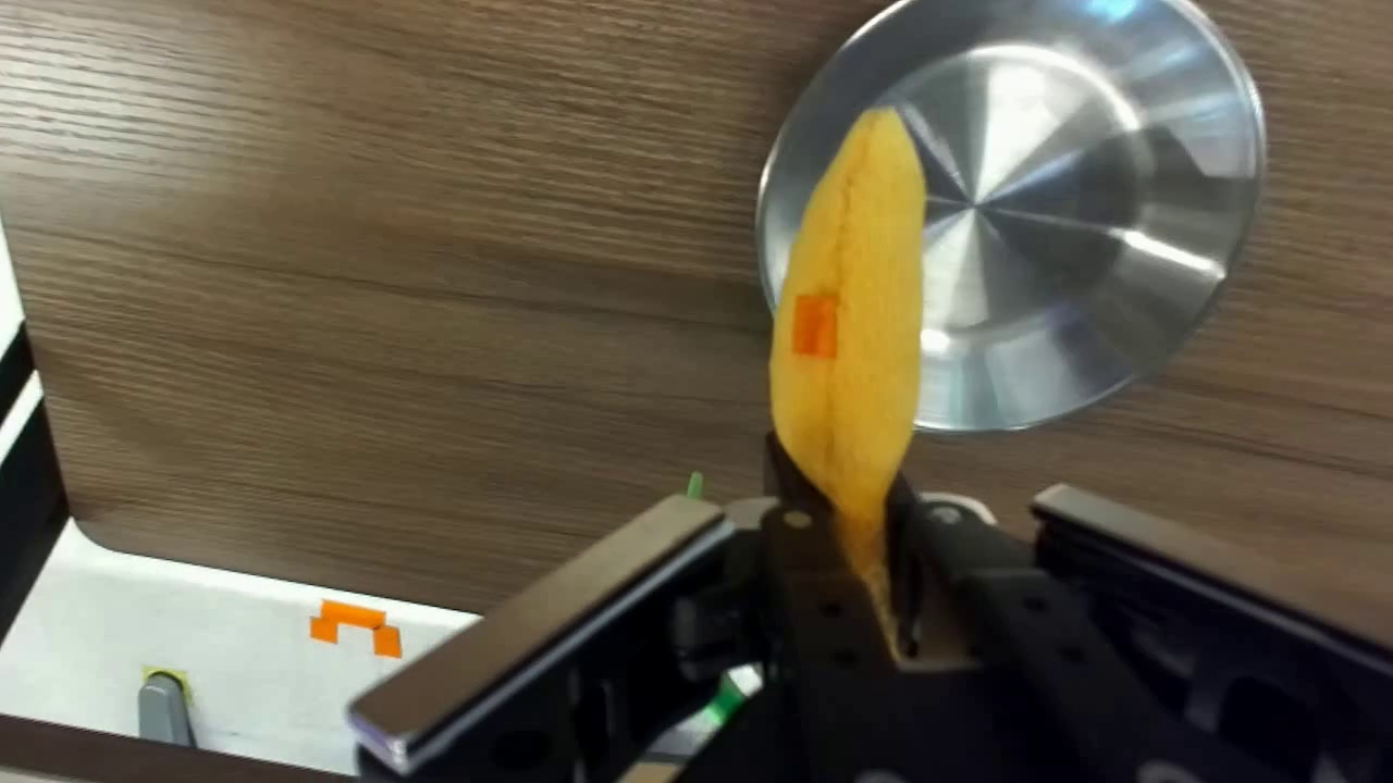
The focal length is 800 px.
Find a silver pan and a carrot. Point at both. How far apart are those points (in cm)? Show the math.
Silver pan: at (1056, 347), depth ≈ 26.8 cm
Carrot: at (851, 314), depth ≈ 13.8 cm
Gap in the image plane ≈ 9.3 cm
Depth gap = 26.8 - 13.8 = 13.0 cm
Total distance = √(gap in the image plane² + depth gap²) = √(9.3² + 13.0²) = 16.0 cm
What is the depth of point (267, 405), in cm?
31.6
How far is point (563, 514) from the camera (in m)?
0.328
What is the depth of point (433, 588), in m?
0.353
